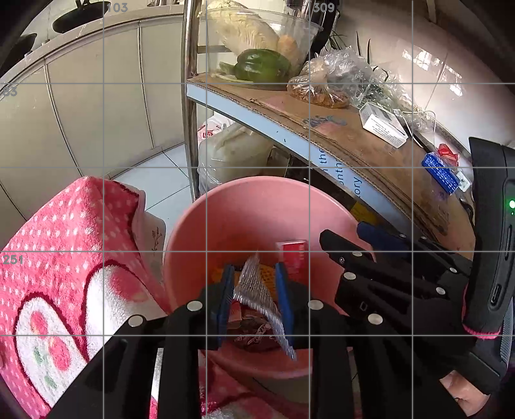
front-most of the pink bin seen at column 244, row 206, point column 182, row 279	Point column 182, row 279.
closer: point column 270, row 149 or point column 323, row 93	Point column 323, row 93.
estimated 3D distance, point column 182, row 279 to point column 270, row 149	17.2 inches.
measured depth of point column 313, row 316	2.8 inches.
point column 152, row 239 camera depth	10.8 inches.
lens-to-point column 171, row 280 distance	6.2 inches.
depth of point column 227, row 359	4.9 inches.
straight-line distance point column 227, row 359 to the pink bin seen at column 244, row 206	7.4 inches.
